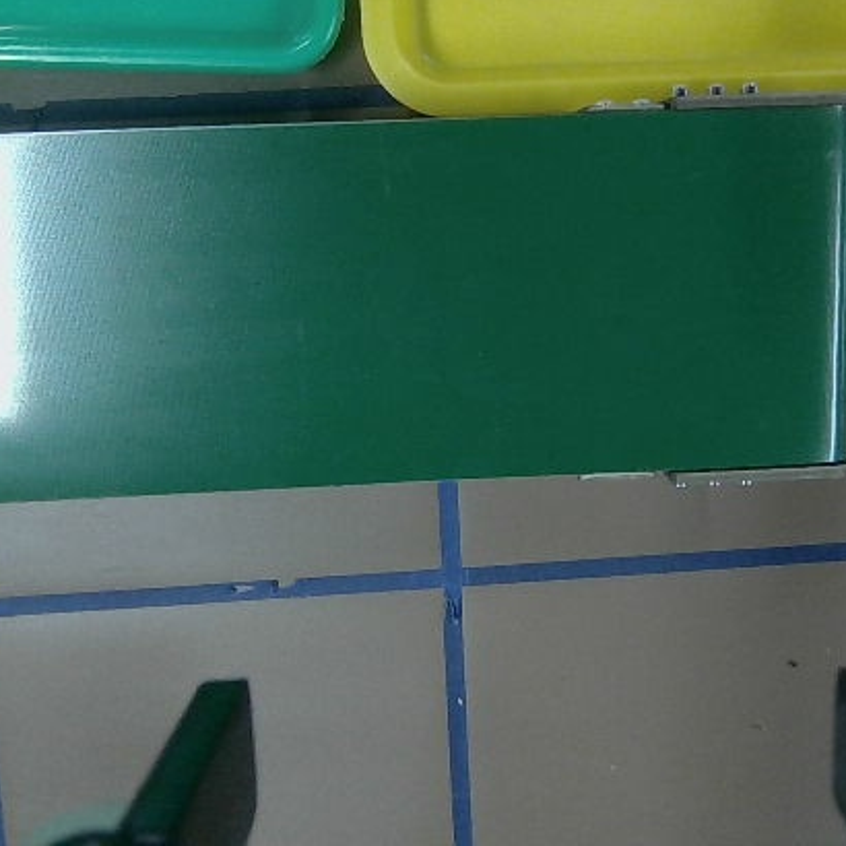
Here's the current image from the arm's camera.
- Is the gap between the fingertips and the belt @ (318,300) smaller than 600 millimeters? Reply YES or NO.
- YES
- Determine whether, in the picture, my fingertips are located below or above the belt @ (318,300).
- below
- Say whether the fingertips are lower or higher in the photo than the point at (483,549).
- lower
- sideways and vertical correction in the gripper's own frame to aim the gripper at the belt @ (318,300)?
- left 74 millimeters, then up 56 millimeters
